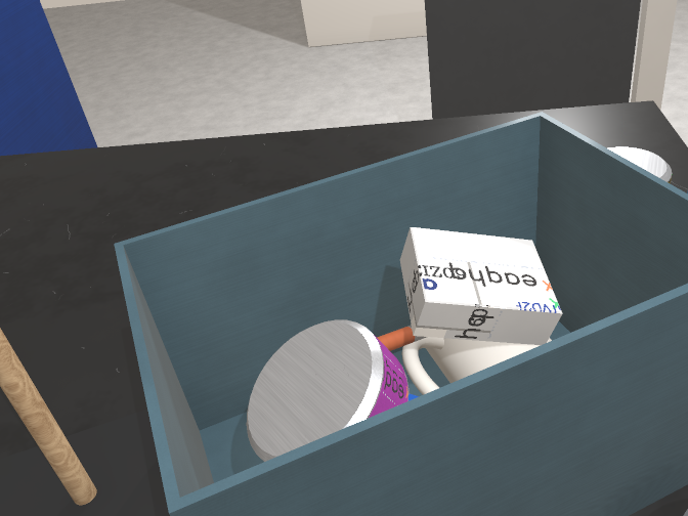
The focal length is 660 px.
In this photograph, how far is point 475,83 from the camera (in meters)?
1.640

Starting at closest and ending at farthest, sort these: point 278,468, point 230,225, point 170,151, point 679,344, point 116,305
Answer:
1. point 278,468
2. point 679,344
3. point 230,225
4. point 116,305
5. point 170,151

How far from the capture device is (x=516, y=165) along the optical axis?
47.6 centimetres

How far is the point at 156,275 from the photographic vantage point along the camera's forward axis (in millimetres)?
415

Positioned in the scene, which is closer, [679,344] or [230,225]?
[679,344]

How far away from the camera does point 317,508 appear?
0.898 ft

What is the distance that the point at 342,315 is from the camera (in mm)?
488

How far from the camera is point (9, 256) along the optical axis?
738 millimetres

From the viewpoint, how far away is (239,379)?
0.483m

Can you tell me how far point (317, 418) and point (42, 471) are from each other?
25.1 cm

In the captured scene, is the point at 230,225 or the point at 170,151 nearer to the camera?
the point at 230,225

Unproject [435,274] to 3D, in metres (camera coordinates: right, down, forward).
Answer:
(0.052, 0.010, 0.376)

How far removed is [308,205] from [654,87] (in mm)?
1710

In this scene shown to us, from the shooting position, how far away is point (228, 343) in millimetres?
463

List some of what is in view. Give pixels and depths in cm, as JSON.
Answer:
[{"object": "can", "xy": [321, 387], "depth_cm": 33.7}, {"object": "box", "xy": [477, 288], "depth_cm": 37.3}]

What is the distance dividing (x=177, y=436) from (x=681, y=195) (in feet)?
0.964

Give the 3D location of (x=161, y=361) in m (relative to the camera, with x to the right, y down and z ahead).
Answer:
(-0.101, 0.058, 0.375)

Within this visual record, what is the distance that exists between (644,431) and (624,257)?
12.3cm
